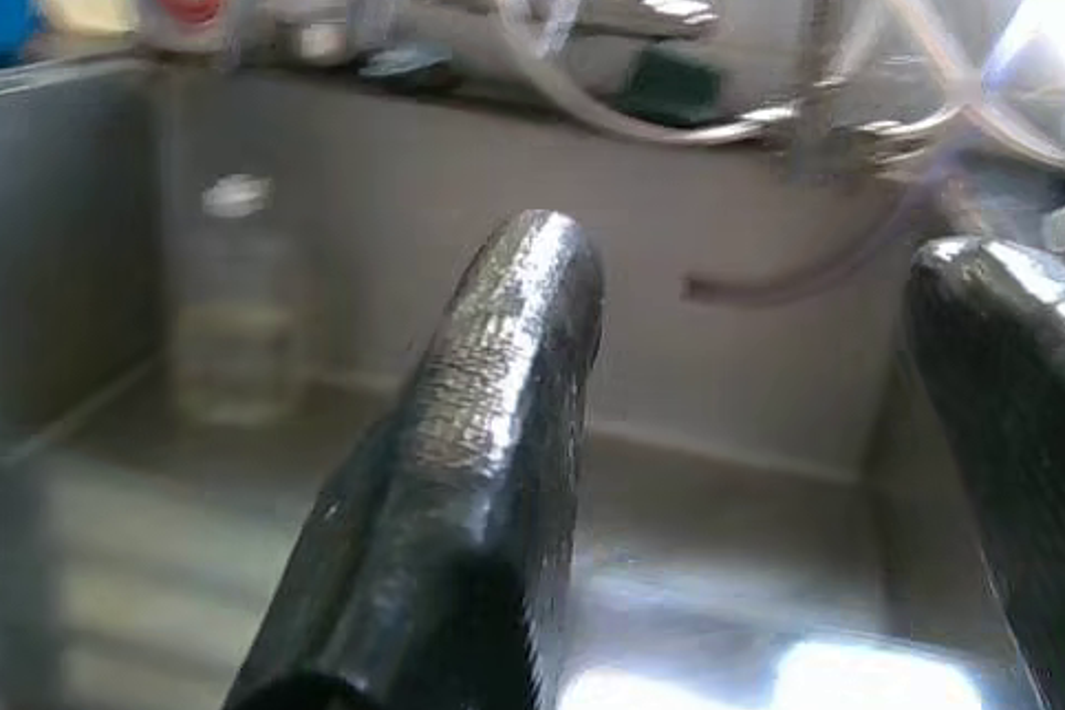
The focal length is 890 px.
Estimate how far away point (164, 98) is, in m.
0.60
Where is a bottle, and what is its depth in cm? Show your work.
Location: (239, 353)
Opposite edges: (239, 175), (239, 424)
Span in pixels = 424 - 175 = 249 px
Actual span ≈ 16.8 cm
Depth = focal length * actual span / span in pixels = 890 * 16.8 / 249 = 60.0 cm
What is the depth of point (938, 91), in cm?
53.8
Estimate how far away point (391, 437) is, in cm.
6.0
